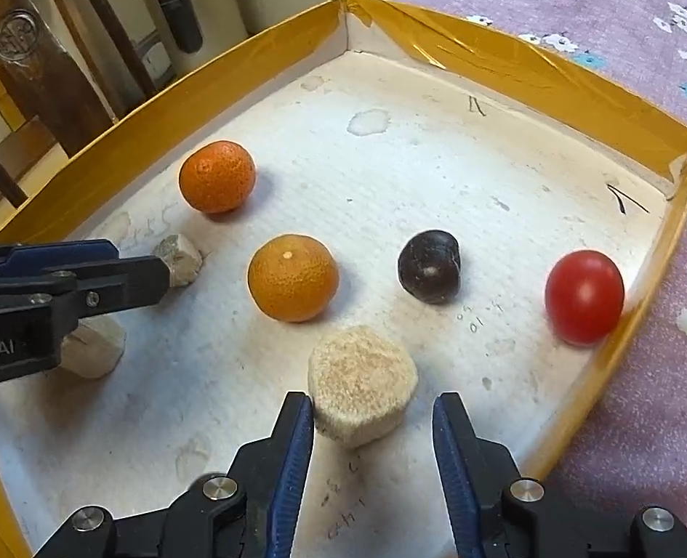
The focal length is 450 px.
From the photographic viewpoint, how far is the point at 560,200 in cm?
18.2

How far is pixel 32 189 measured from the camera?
1.145 m

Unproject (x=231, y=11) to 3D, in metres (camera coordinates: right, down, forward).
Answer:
(-0.477, -1.108, 1.578)

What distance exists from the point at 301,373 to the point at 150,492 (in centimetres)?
7.3

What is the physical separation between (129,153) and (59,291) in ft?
0.404

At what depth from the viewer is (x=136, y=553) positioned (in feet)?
0.203

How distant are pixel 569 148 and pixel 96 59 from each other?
1954mm

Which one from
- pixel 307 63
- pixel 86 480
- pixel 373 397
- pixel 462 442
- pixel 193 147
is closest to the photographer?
pixel 462 442

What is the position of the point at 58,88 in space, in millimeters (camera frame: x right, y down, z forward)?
(-536, -357, 656)

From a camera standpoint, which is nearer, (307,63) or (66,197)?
(66,197)

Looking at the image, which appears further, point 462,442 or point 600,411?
point 600,411

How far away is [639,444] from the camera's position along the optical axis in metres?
0.120

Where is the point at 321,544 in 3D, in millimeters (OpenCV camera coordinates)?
(-8, 83, 123)

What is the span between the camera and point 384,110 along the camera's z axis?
231 millimetres

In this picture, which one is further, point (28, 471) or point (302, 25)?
point (302, 25)

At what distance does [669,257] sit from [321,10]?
9.18 inches

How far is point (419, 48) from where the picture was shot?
237 mm

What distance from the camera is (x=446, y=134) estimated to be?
21.4cm

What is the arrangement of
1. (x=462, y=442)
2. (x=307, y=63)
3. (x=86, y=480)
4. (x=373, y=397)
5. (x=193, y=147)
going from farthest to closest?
1. (x=307, y=63)
2. (x=193, y=147)
3. (x=86, y=480)
4. (x=373, y=397)
5. (x=462, y=442)

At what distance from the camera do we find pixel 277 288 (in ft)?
0.495

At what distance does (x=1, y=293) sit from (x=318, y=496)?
0.115 metres

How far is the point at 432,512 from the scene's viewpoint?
124 mm

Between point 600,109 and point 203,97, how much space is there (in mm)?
206
